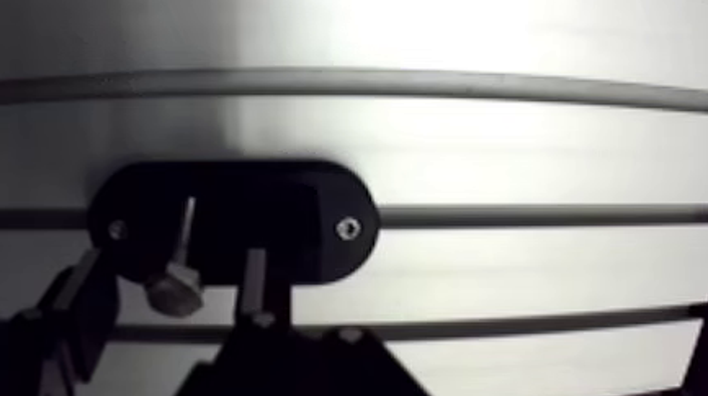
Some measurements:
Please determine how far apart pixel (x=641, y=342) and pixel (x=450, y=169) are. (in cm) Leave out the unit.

13.6

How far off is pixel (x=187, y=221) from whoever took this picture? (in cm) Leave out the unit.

20.0

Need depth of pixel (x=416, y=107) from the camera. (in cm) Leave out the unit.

21.9

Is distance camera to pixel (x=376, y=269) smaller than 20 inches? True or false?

true

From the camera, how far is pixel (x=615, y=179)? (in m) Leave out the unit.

0.239

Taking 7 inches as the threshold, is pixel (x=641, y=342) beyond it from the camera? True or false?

true

